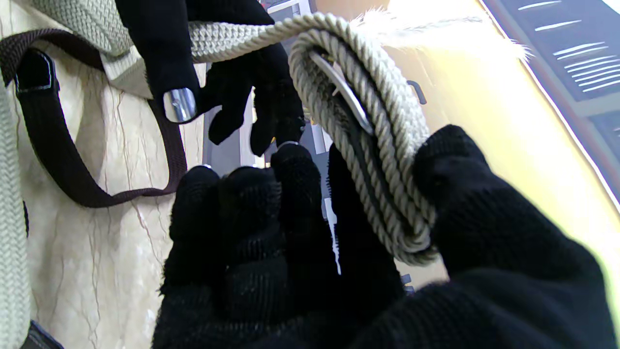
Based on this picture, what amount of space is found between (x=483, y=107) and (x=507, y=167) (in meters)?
0.112

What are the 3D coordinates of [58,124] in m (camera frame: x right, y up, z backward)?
(-0.213, 0.042, -0.221)

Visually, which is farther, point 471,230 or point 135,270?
point 135,270

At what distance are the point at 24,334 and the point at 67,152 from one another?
14.1cm

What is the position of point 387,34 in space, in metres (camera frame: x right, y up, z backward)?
(0.165, 0.298, -0.561)

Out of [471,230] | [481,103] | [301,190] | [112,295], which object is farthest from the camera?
[481,103]

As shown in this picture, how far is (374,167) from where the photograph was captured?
0.099 m

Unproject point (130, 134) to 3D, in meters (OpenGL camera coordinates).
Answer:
(-0.241, 0.054, -0.354)

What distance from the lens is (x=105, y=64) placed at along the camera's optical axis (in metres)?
0.310

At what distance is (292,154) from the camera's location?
0.100 m

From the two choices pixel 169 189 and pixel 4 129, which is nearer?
pixel 4 129

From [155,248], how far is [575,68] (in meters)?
0.719

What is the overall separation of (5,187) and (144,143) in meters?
0.226

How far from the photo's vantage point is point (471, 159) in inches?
3.03

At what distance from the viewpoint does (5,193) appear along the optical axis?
16.5cm

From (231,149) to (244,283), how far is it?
501 millimetres

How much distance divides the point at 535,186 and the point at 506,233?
434 mm

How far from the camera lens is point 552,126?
1.342 ft

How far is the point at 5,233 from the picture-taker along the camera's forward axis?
0.532ft

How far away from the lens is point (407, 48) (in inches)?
20.99

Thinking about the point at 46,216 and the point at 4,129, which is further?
the point at 46,216

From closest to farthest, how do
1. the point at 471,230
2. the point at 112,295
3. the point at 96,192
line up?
the point at 471,230, the point at 96,192, the point at 112,295

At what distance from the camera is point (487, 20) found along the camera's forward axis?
20.22 inches
